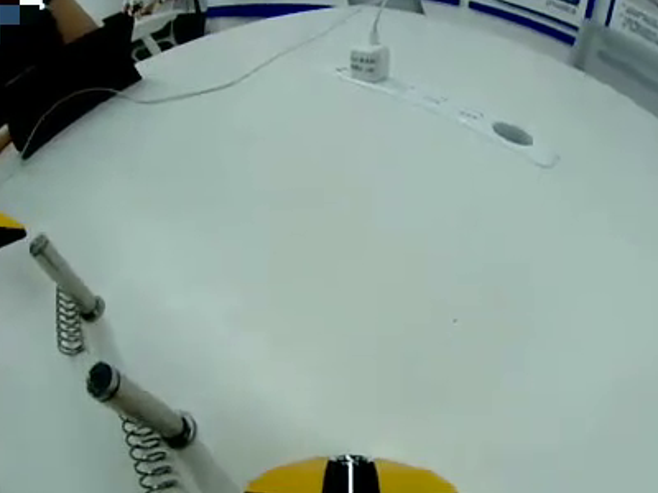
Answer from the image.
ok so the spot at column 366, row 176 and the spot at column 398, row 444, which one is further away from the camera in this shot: the spot at column 366, row 176
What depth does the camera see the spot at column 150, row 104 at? 36.4 cm
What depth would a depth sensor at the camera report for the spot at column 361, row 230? 19.3 cm
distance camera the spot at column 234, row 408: 12.7 cm
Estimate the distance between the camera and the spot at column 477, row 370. 13.4 cm
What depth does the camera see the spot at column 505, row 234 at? 19.1 cm
